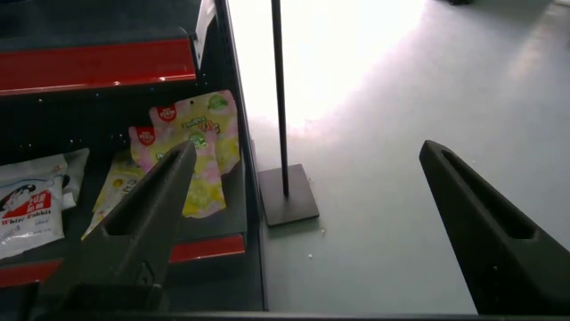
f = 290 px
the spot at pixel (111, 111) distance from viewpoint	71 cm
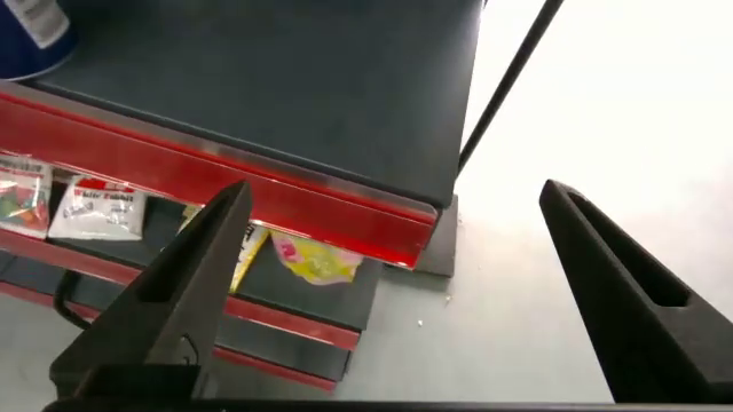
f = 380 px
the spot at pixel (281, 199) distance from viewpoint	21 cm
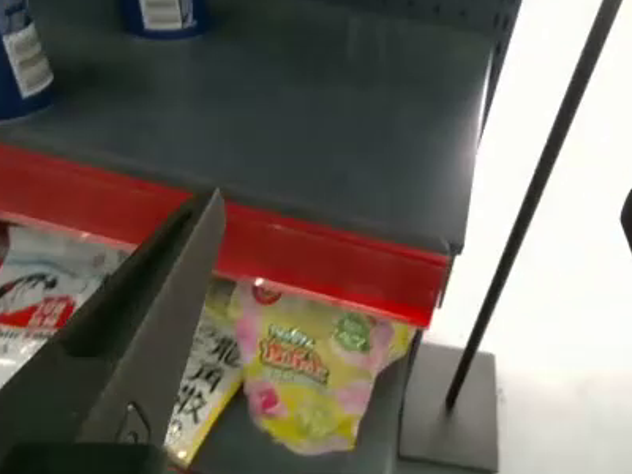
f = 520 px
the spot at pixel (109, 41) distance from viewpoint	39 cm
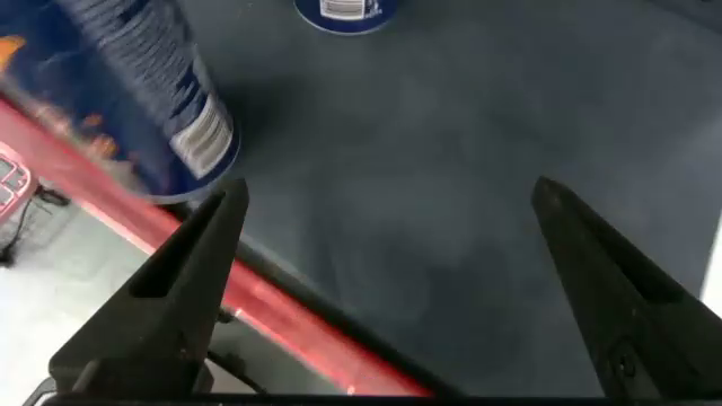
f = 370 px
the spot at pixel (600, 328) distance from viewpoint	8 cm
